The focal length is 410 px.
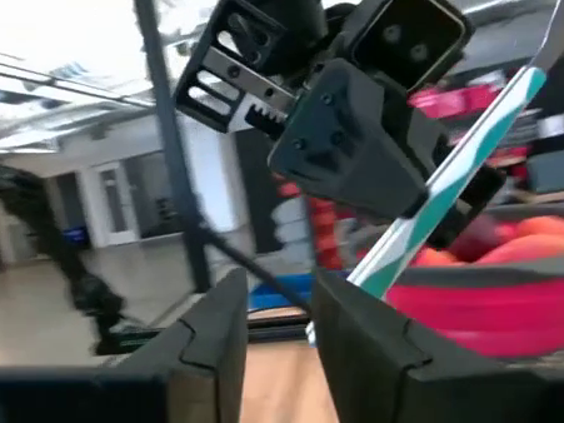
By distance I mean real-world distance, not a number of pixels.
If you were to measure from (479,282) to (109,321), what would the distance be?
75.8 cm

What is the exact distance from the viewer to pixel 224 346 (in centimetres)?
6.3

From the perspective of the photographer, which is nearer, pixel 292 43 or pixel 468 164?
pixel 468 164

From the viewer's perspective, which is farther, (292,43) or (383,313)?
(292,43)

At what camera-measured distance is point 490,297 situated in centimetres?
25.8

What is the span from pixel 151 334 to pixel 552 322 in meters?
0.753

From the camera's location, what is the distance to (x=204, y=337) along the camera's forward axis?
65 mm

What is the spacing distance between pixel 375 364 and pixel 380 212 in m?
0.098

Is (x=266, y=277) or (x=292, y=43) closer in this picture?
(x=292, y=43)

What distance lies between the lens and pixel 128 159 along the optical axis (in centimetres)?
529.9

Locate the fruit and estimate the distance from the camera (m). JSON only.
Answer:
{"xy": [519, 248], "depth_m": 0.296}

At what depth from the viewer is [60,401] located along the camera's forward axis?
32 mm

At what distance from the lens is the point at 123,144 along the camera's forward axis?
5.291 m

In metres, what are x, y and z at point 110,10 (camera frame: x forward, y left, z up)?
(3.842, 1.708, 2.001)

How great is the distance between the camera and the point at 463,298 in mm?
264

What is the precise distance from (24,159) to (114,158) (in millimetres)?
1268

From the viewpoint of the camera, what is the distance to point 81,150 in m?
5.251

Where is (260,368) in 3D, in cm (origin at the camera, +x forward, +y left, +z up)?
(65.2, 3.6, -25.5)
